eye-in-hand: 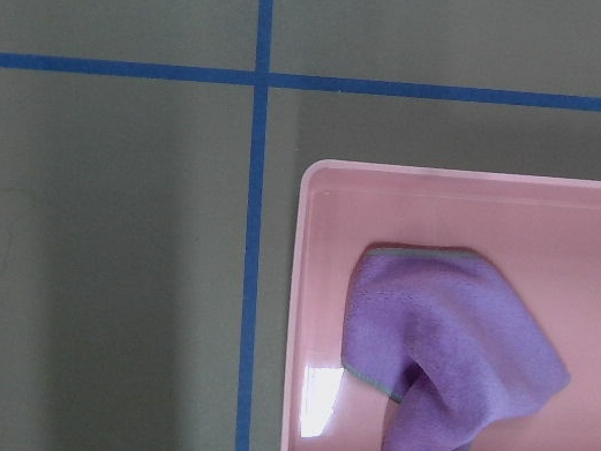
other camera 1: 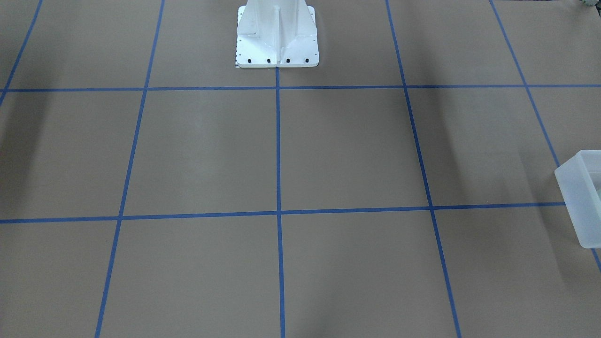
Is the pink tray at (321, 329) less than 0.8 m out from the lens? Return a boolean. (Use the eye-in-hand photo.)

True

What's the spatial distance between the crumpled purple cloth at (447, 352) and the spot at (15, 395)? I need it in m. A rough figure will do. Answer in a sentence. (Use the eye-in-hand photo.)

In the real scene, the crumpled purple cloth at (447, 352) and the spot at (15, 395) are separated by 0.30 m, point to point.

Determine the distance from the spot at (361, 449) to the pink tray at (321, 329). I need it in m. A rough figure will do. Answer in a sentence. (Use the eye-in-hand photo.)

The 3D distance between the spot at (361, 449) and the pink tray at (321, 329) comes to 0.10 m.

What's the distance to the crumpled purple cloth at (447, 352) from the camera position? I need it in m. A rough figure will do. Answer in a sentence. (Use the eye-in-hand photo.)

The crumpled purple cloth at (447, 352) sits 0.33 m from the camera.

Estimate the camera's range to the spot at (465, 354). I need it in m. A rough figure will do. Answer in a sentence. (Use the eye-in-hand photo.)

The image puts the spot at (465, 354) at a depth of 0.33 m.

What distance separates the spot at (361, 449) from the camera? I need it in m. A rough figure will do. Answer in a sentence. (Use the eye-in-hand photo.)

Looking through the camera, the spot at (361, 449) is about 0.40 m away.

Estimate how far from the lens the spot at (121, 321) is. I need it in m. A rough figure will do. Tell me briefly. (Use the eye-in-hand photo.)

The spot at (121, 321) sits 0.39 m from the camera.

